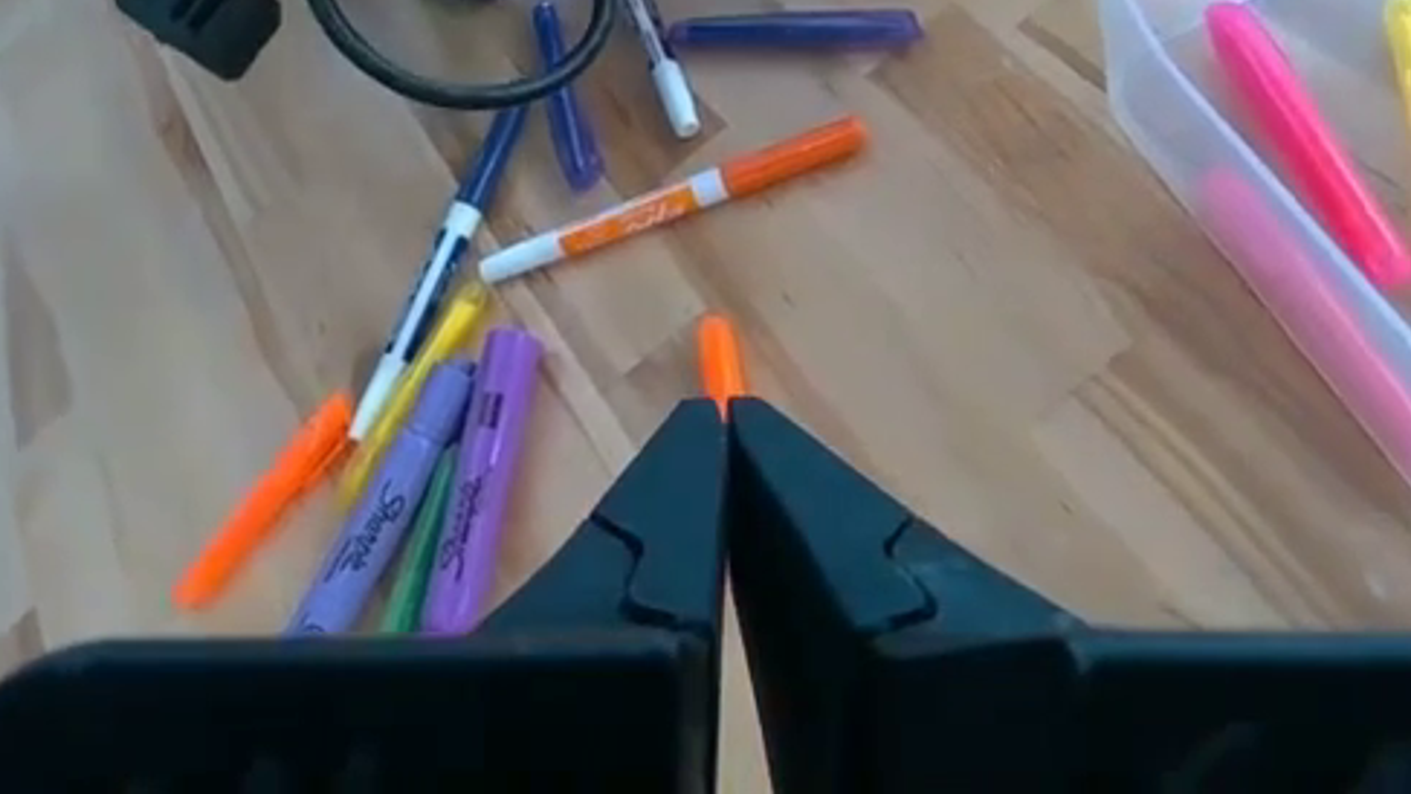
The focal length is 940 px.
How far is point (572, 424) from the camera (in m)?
0.297
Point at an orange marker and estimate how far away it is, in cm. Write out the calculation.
Location: (311, 456)
Edge pixels: (178, 600), (349, 411)
Size in pixels = sqrt((349 - 178)**2 + (600 - 411)**2) = 255 px
Real size ~ 8.7 cm
Distance from the camera = focal length * real size / size in pixels = 940 * 8.7 / 255 = 32.1 cm
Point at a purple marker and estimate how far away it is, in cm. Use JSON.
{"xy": [375, 528], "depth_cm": 29.1}
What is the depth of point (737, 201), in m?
0.307
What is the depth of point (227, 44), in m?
0.314
